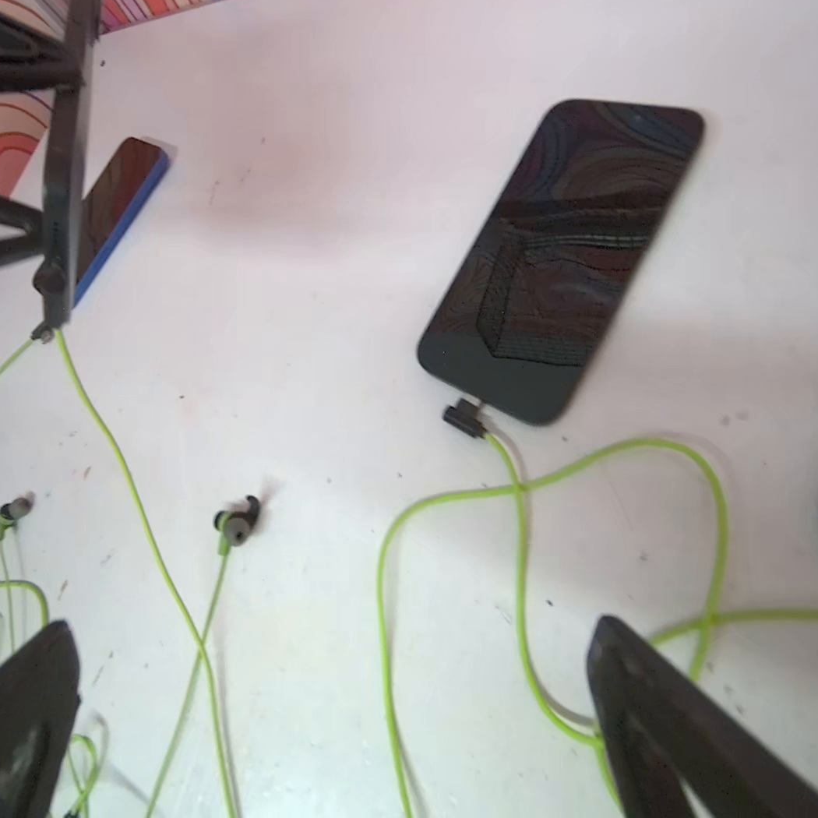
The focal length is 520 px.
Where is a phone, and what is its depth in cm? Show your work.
Position in the image: (514, 333)
Edge pixels: (480, 398), (634, 104)
Size in pixels = sqrt((634 - 480)**2 + (398 - 104)**2) = 332 px
True size ~ 15.2 cm
Distance from the camera = focal length * true size / size in pixels = 520 * 15.2 / 332 = 23.8 cm
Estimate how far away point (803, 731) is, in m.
0.153
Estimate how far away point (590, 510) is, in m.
0.200
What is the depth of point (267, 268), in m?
0.332
